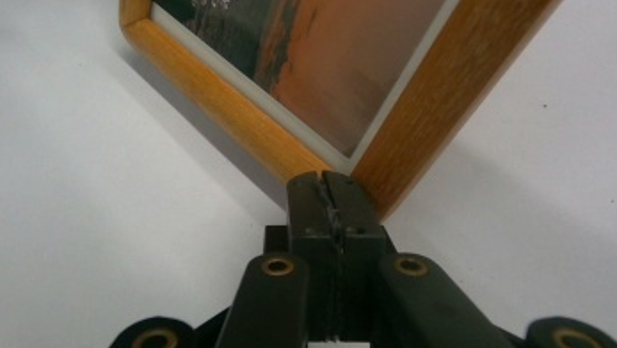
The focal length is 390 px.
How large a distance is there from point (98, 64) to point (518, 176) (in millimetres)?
162

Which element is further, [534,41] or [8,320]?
[534,41]

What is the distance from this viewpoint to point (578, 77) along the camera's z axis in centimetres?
16.3

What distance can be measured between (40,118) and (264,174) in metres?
0.084

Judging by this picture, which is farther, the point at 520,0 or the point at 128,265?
the point at 128,265

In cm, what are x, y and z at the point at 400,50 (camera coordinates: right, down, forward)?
(2.0, -2.8, 8.8)

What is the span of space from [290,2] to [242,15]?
0.058ft

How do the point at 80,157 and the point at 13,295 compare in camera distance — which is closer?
the point at 13,295

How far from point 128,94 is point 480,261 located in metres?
0.135

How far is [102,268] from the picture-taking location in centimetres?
11.0

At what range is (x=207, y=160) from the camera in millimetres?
132

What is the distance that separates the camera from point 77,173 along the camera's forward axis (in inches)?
4.91

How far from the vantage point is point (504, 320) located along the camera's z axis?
11.1cm

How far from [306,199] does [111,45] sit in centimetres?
12.2

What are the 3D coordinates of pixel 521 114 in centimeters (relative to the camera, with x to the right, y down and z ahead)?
(8.1, -2.3, 15.1)

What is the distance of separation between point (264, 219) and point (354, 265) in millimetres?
55

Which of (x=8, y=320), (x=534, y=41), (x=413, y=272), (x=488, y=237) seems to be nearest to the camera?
(x=413, y=272)

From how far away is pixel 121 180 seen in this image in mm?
125

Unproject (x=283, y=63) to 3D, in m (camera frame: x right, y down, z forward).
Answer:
(-0.007, -0.031, 0.108)

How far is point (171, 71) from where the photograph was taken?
0.127 m

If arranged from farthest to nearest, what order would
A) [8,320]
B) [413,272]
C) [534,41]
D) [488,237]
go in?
[534,41] → [488,237] → [8,320] → [413,272]

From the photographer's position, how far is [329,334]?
74 mm

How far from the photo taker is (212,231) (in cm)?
11.9
